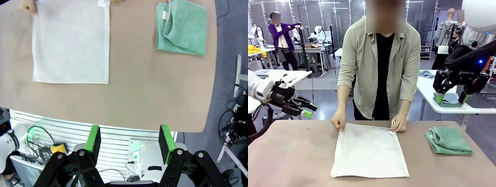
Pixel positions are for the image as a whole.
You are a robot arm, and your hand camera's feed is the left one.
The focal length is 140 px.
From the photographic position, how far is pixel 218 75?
127.4 cm

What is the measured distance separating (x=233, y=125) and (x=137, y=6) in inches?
66.03

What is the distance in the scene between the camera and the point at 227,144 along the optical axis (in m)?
1.413

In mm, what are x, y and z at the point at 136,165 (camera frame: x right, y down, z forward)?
(61, 343, 640)

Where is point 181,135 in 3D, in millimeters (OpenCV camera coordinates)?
(648, 439, 1460)

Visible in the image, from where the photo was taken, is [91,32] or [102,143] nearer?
[91,32]

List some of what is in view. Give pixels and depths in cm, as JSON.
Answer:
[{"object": "folded green towel", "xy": [181, 27], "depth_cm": 40.3}]

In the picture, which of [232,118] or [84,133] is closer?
[84,133]

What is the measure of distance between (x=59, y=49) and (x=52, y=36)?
0.067 m

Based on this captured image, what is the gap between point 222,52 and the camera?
1.212 m

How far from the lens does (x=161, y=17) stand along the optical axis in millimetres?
419

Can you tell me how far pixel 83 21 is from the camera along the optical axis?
1.478 feet

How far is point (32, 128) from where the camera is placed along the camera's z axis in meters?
0.728

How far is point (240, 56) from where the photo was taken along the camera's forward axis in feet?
3.822

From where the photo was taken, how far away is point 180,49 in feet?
1.421

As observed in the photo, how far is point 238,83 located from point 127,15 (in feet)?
4.956

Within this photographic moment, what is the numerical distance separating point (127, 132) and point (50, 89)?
407mm

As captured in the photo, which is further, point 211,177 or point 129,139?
point 129,139
